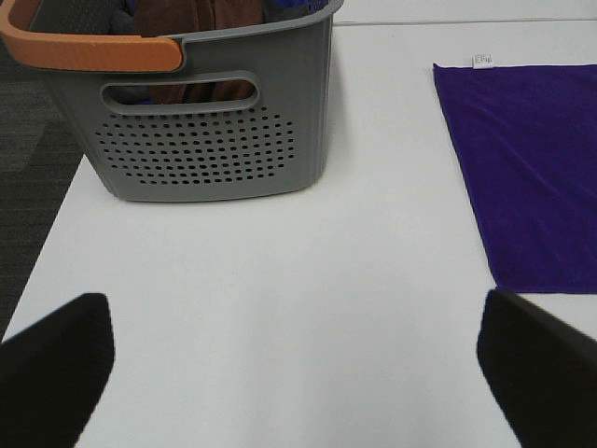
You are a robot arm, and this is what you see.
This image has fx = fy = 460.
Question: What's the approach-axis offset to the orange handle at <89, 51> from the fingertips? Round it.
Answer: Roughly 23 cm.

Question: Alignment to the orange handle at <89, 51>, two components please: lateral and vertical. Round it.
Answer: You'd go 14 cm left and 6 cm up.

